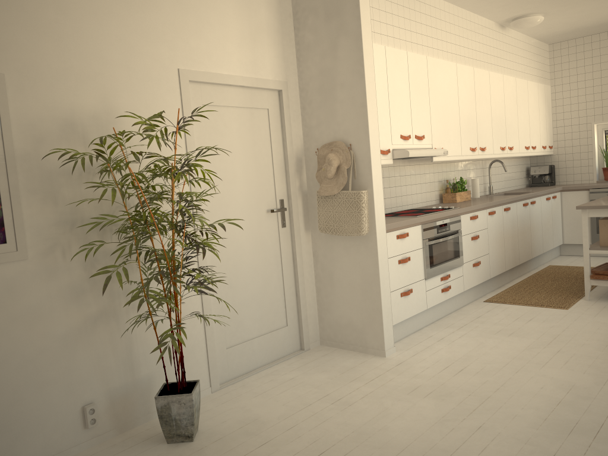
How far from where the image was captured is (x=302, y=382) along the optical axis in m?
3.41

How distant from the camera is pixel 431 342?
13.0 ft

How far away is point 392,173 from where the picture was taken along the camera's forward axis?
16.3ft

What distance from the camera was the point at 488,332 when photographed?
4.11m

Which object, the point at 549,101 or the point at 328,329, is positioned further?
the point at 549,101

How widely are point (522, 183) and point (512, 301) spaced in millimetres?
3101

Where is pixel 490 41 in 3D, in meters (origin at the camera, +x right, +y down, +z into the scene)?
(2.07, -2.03, 5.86)

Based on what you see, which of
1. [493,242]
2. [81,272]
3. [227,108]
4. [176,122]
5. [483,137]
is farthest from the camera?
[483,137]

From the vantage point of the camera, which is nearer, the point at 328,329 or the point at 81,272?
the point at 81,272

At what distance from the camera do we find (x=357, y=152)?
146 inches

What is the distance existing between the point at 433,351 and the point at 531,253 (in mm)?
2975

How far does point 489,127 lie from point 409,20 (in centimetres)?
182

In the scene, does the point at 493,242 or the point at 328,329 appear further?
the point at 493,242

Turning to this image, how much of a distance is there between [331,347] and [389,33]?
2.58m

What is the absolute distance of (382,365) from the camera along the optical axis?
11.8 ft

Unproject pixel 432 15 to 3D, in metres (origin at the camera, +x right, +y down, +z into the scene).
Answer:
(1.19, -1.94, 4.88)

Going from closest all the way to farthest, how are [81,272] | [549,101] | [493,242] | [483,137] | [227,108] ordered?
[81,272], [227,108], [493,242], [483,137], [549,101]

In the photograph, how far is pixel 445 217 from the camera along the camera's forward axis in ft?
15.0

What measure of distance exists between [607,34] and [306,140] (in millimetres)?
5225

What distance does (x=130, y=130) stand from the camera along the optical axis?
2952mm

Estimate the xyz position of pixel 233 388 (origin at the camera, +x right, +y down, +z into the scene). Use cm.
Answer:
(-46, 106, 341)

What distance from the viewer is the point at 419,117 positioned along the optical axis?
15.3 feet

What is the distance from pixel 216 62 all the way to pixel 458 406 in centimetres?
254
